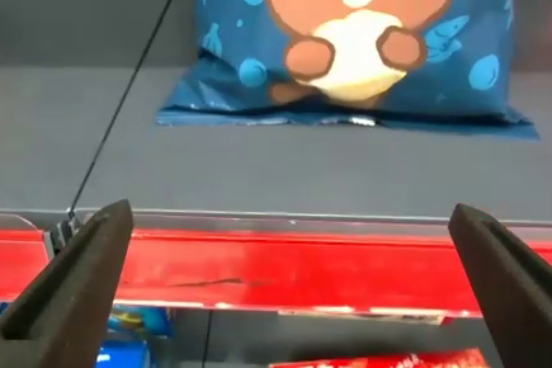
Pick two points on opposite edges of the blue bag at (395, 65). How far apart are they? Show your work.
Physical size: about 16.0 cm
Opposite edges: (194, 65), (508, 65)
Size in pixels = 508 - 194 = 314 px
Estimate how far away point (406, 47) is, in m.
0.188
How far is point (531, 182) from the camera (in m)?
0.202
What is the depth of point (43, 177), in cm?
21.3
